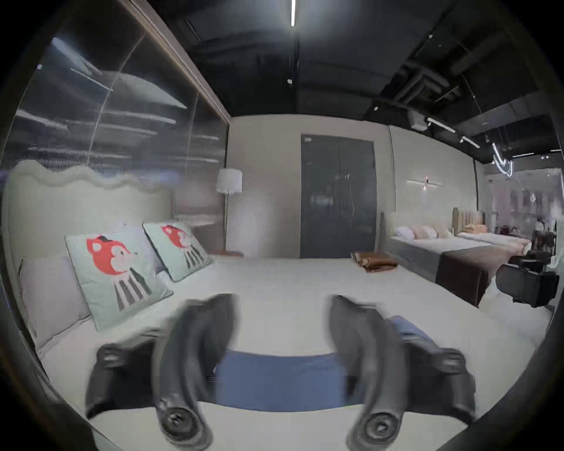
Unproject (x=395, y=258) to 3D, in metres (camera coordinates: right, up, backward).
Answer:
(1.869, -0.551, -2.336)

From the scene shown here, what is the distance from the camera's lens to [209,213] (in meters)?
2.323

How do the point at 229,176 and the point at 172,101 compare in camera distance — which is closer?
the point at 172,101

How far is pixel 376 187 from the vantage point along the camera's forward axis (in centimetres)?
279.5

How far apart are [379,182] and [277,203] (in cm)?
198.2

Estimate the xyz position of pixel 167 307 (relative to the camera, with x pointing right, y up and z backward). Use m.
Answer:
(-0.469, -0.336, -0.522)

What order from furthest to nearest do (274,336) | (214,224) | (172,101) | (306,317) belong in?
(214,224)
(172,101)
(306,317)
(274,336)

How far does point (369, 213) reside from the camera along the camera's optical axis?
2.843 metres

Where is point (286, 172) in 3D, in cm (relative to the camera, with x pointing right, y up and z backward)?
(7.7, 91.8, -284.1)

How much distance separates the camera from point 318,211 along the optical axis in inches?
113.98

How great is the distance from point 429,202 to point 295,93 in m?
3.480

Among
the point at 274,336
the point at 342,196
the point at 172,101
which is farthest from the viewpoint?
the point at 342,196

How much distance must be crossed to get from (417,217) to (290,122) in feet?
10.087

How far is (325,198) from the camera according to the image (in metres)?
2.869

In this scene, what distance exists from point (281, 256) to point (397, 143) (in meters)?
3.318

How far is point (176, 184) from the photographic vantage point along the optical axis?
1.513 metres

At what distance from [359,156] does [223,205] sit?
2650mm

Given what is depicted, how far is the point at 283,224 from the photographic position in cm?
290.5

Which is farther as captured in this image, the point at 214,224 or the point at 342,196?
the point at 342,196

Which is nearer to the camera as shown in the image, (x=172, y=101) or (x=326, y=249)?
(x=172, y=101)

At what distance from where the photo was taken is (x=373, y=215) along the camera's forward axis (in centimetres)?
284.2

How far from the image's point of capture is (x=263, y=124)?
2790mm

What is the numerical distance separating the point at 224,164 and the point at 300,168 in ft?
4.571
